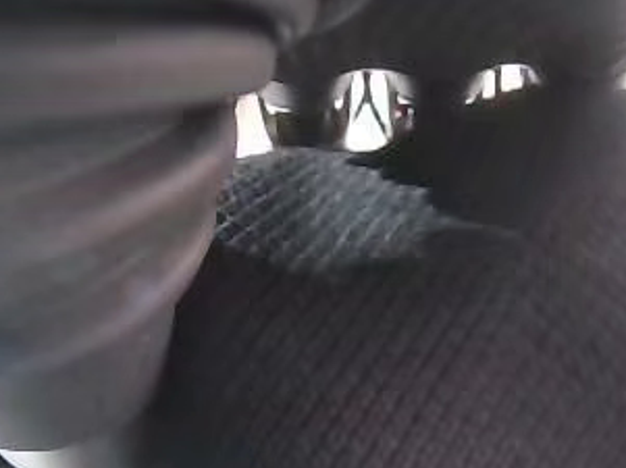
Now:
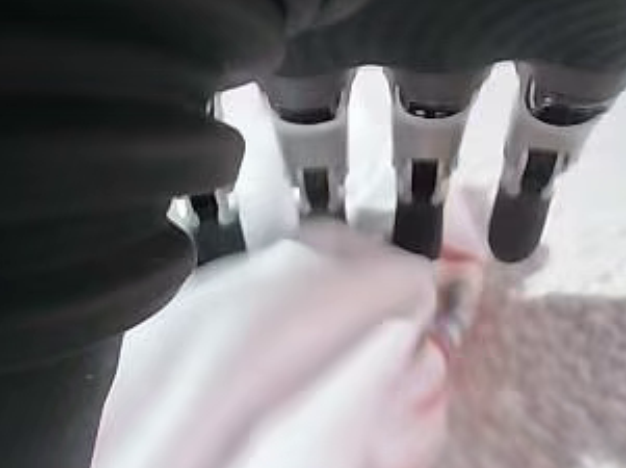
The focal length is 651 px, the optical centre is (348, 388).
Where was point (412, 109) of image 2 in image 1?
on the gripper
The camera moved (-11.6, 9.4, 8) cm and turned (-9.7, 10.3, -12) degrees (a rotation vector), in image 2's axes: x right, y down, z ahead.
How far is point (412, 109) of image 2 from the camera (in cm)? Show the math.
Match in image 1: it moves with the camera, so can't triangulate
Estimated depth ~ 12.8 cm
